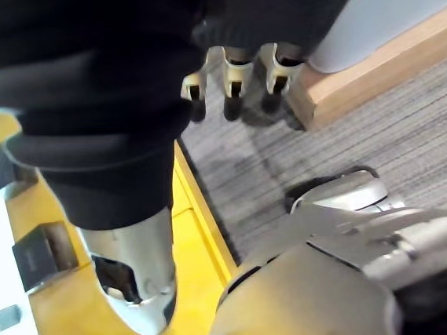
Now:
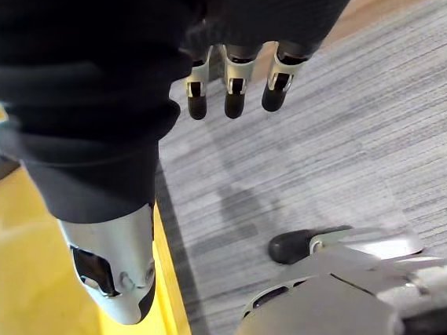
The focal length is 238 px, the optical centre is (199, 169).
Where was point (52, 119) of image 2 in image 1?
on the gripper
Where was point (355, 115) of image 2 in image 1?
out of view
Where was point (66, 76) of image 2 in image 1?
on the gripper
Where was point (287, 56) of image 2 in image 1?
on the gripper
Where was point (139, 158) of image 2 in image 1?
on the gripper
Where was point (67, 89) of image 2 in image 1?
on the gripper
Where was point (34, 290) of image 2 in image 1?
out of view
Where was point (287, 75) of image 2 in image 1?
on the gripper
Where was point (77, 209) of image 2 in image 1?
on the gripper
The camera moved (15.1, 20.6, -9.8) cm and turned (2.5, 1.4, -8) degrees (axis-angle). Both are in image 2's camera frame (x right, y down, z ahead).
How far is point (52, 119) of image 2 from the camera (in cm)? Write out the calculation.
Same point in image 1: it moves with the camera, so can't triangulate
Depth by eye: about 4.9 cm
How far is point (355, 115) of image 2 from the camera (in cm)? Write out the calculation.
Same point in image 1: out of view, so can't triangulate
Depth by eye: about 56.0 cm
